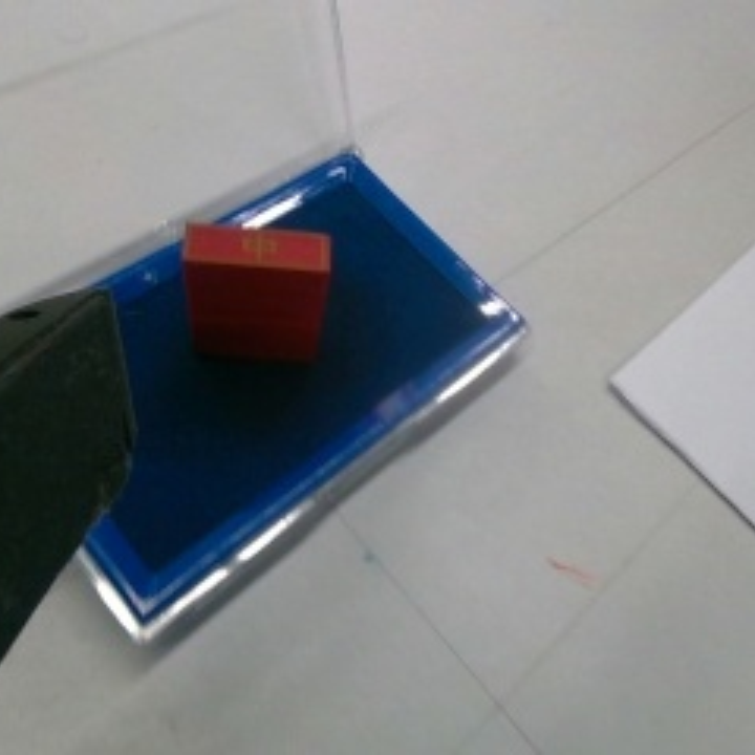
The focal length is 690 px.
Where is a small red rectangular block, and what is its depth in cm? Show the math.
Location: (259, 290)
Edge pixels: (187, 290), (329, 297)
Size in pixels = sqrt((329 - 187)**2 + (297 - 290)**2) = 142 px
Real size ~ 3.3 cm
Depth = focal length * real size / size in pixels = 690 * 3.3 / 142 = 16.0 cm
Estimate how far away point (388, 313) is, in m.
0.203
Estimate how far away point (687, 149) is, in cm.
29.1
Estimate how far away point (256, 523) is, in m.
0.166
